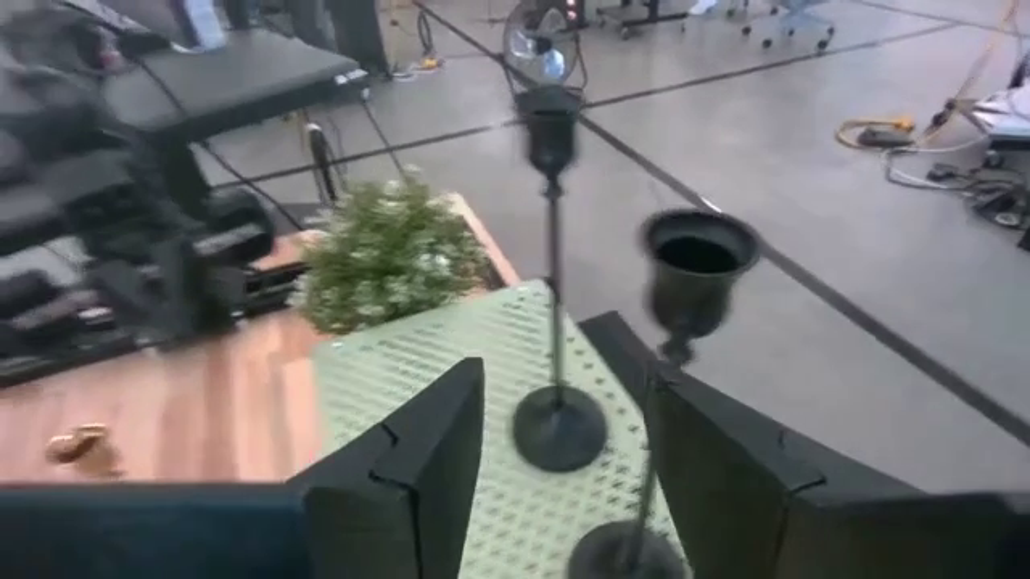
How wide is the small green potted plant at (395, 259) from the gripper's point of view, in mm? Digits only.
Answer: 157
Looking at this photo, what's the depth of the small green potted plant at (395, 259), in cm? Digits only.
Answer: 46.8
